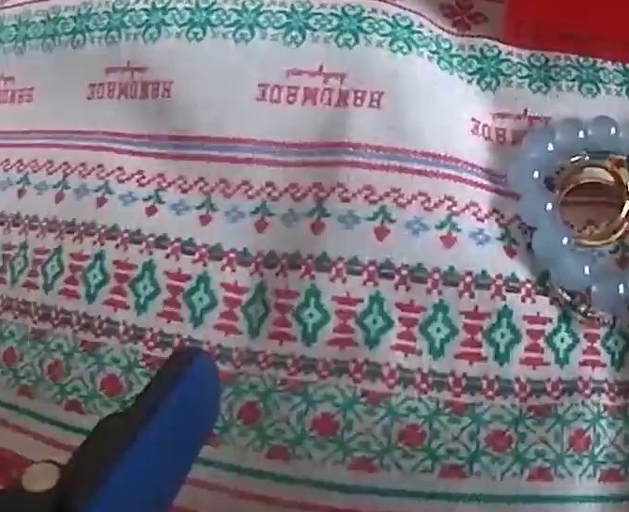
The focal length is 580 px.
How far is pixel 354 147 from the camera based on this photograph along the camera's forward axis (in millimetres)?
172

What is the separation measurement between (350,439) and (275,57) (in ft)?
0.387

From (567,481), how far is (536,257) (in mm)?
65

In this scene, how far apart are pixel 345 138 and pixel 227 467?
0.101m

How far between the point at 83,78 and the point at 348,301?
0.130 m

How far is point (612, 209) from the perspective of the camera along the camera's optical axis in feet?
0.516

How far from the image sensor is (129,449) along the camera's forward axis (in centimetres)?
8.4

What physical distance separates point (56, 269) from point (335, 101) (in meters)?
0.107

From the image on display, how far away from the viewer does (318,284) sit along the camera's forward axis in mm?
164

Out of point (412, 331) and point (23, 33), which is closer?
point (412, 331)

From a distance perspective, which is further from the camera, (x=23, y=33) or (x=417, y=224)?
(x=23, y=33)

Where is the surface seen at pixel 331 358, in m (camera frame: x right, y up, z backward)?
(0.004, -0.027, -0.155)

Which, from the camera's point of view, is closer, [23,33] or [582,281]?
[582,281]

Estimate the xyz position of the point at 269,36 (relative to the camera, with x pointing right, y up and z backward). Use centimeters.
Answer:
(-1.7, 7.1, -18.1)

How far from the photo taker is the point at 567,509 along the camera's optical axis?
127mm

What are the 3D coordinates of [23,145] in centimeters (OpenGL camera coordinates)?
(-11.5, 3.8, -20.1)

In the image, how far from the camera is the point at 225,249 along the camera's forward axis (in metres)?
0.174

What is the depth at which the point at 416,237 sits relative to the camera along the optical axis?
0.163 meters

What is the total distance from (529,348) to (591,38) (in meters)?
0.104

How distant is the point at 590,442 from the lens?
0.134 metres

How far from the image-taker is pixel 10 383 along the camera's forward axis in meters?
0.171
